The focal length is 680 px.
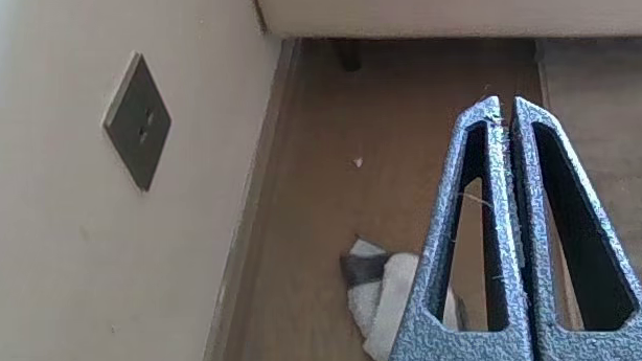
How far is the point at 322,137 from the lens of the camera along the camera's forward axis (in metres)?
1.050

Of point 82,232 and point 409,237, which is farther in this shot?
point 409,237

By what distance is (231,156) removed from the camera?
84.9cm

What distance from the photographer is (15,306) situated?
1.462ft

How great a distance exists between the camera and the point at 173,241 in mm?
680

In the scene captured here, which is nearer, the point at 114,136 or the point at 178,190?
the point at 114,136

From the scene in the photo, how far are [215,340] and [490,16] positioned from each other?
535 millimetres

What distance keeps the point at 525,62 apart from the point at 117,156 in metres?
0.733

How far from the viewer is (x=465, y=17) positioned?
0.908 metres

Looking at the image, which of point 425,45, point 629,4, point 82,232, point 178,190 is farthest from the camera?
point 425,45

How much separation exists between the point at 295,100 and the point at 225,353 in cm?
43.8

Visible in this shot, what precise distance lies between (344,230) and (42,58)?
53.5 centimetres

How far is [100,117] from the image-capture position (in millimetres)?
543

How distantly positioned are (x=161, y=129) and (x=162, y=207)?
0.232ft

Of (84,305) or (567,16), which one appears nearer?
(84,305)

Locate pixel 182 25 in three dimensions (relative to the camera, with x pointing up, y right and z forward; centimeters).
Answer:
(15.1, -13.2, 69.9)

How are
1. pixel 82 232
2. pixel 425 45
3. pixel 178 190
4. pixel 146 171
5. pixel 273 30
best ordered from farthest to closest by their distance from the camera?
pixel 425 45 → pixel 273 30 → pixel 178 190 → pixel 146 171 → pixel 82 232

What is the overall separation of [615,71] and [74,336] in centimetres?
87.4

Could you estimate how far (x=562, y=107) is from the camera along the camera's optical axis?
0.999m

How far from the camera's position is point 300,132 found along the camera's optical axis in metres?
1.064

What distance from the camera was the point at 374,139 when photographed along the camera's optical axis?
1031 millimetres

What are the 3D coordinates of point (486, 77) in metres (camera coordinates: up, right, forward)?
(0.164, 0.266, 1.075)

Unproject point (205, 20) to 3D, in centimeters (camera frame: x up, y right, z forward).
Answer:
(17.1, -12.0, 75.9)
